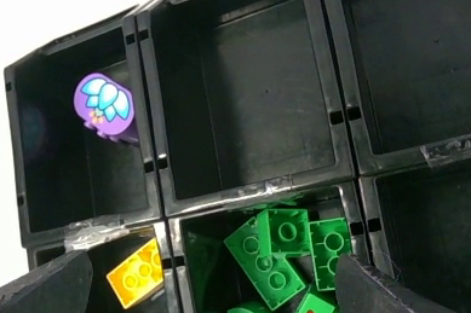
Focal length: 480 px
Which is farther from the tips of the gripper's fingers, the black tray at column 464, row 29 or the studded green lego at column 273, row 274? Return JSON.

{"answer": "black tray"}

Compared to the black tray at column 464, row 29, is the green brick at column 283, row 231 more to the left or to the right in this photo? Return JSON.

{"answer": "left"}

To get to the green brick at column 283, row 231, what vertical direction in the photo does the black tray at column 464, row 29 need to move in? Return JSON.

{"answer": "down"}

